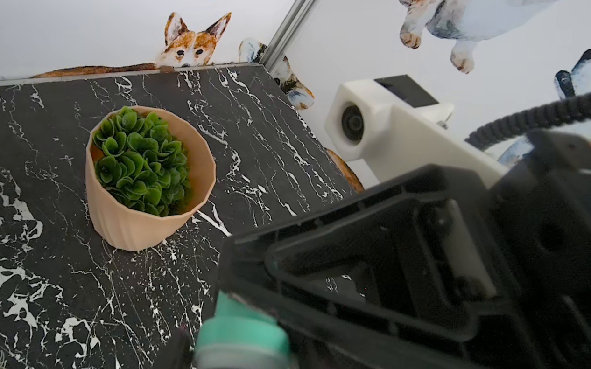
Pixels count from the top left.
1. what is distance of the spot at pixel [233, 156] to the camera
21.9 inches
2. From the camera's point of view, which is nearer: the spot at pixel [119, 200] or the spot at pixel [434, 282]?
the spot at pixel [434, 282]
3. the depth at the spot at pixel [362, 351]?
3.6 inches
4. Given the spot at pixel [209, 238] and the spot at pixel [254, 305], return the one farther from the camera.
the spot at pixel [209, 238]
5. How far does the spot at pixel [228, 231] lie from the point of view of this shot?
18.6 inches
